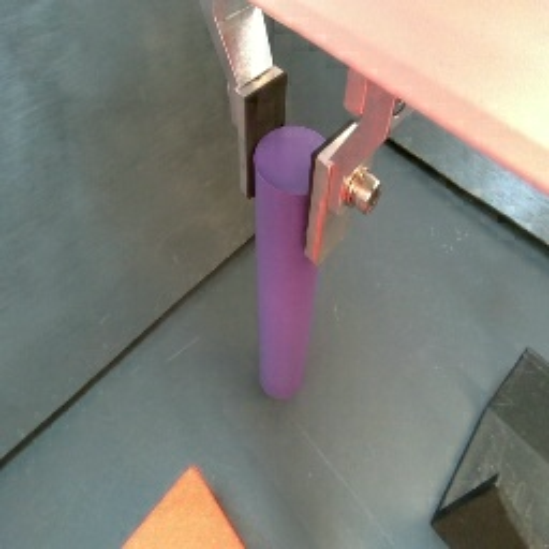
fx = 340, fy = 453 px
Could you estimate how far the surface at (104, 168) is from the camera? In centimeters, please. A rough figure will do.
24 centimeters
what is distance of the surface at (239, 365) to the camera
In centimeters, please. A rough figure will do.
26 centimeters
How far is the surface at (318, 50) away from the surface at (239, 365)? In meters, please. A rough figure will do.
0.25 meters
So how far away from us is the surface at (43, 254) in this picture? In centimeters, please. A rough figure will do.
23 centimeters
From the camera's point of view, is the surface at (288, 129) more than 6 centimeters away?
yes
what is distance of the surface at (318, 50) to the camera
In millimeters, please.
339 millimeters
